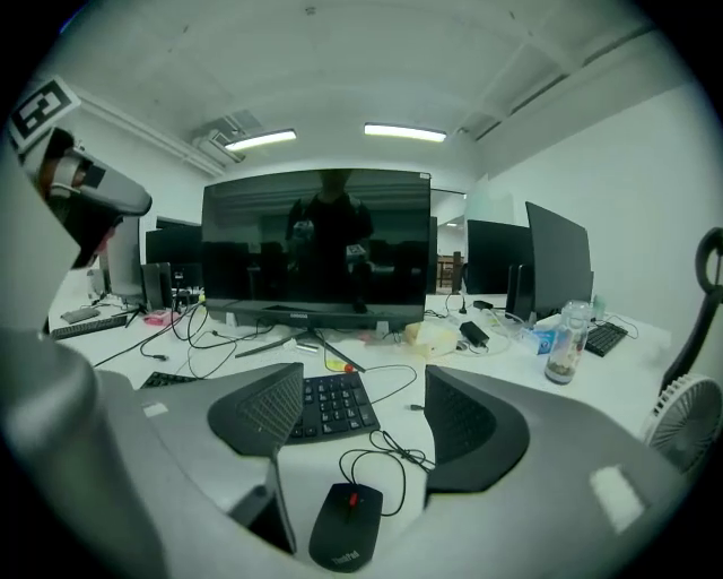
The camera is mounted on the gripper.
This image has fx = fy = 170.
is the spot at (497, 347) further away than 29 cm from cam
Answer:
Yes.
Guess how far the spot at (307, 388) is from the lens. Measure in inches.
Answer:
Roughly 10.4 in.
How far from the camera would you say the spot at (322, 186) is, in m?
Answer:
Roughly 0.348 m.
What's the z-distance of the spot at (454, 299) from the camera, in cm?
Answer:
Roughly 93.7 cm.
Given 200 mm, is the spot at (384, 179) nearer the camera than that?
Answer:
No.
